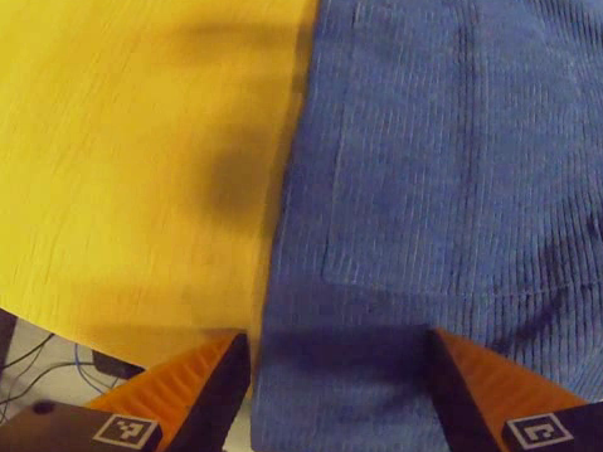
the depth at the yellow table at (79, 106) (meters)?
Estimated at 0.174 m.
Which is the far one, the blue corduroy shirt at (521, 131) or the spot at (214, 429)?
My answer is the blue corduroy shirt at (521, 131).
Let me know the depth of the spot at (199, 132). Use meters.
Estimated at 0.168 m.
